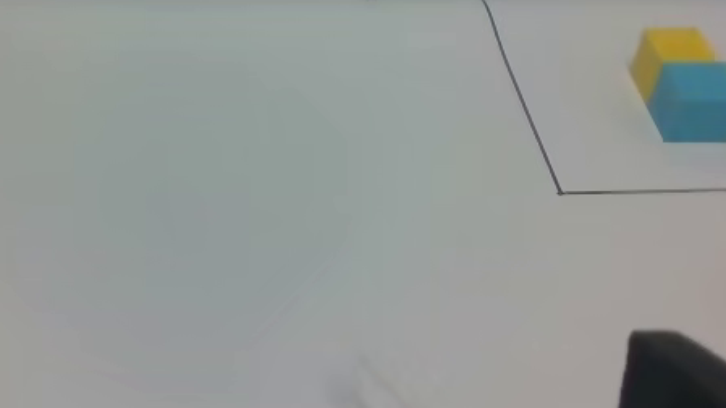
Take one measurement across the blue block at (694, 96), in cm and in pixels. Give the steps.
Actual size ≈ 5.1 cm
Edge pixels: (694, 63), (694, 141)
Size in pixels = 141 - 63 = 78 px
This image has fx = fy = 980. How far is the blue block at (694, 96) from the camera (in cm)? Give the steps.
Depth = focal length * actual size / size in pixels = 980 * 5.1 / 78 = 64.1 cm
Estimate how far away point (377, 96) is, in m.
0.680
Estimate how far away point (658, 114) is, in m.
0.660
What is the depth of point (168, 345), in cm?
53.1
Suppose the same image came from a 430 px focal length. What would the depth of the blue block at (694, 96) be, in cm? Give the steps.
Depth = focal length * actual size / size in pixels = 430 * 5.1 / 78 = 28.1 cm
